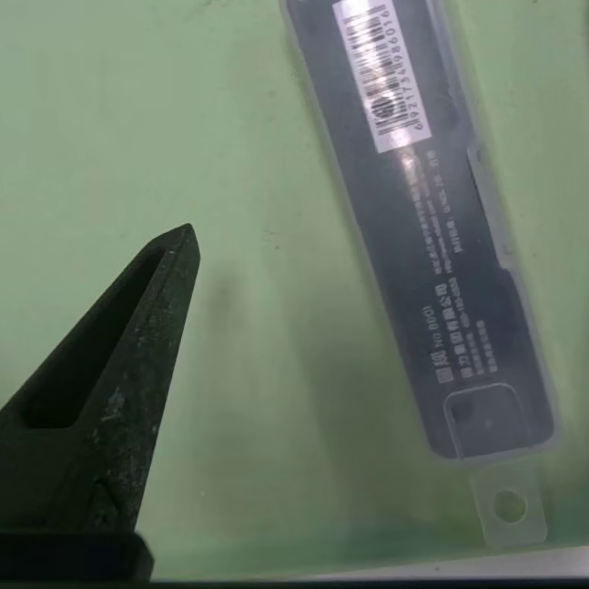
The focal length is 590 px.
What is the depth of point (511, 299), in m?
0.137
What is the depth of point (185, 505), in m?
0.186
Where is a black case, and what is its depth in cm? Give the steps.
Location: (422, 208)
Edges: (356, 221), (479, 187)
Apparent size = √((479 - 356)² + (221 - 187)²) = 128 px
True size ≈ 2.9 cm
Distance from the camera = focal length · true size / apparent size = 590 · 2.9 / 128 = 13.4 cm
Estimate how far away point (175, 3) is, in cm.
14.9
